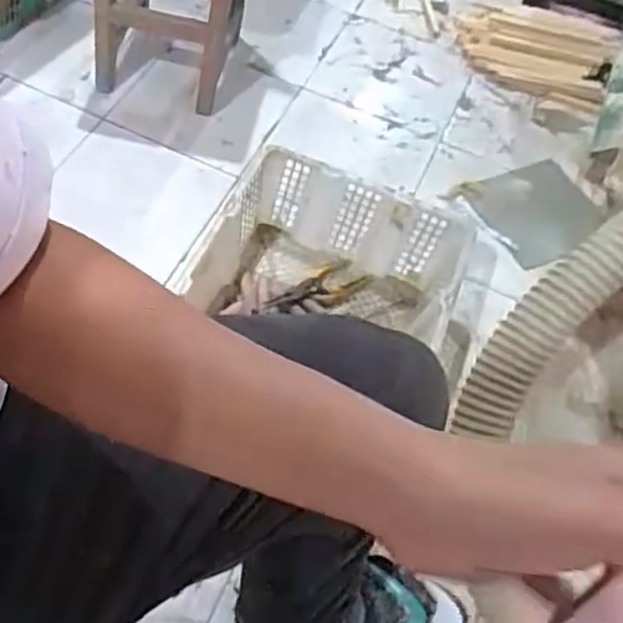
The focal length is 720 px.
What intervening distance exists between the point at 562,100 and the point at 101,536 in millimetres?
1441

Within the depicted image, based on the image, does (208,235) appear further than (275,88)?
No

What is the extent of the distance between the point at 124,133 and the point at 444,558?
117.4 cm

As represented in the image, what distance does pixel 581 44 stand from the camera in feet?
5.218

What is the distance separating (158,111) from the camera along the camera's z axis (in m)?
1.359

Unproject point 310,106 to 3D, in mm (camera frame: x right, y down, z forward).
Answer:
(-12, -421, 1457)

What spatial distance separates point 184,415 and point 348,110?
1247 millimetres

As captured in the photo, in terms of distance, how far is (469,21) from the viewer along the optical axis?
5.418 ft

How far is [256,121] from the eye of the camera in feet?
4.597

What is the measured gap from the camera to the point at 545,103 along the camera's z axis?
1.591 metres

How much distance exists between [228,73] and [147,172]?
0.295 m

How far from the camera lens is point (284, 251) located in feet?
4.071

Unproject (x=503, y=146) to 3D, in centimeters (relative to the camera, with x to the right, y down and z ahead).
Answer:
(35.6, -32.8, 147.1)

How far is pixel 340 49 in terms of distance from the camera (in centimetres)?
156.0

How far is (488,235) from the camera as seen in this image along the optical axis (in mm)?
1329

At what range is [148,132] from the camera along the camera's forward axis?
1335 millimetres

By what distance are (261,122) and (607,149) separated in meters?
0.610

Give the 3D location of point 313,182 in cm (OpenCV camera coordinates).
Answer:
(-0.5, -21.4, 117.5)

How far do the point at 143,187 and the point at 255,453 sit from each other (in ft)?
3.599
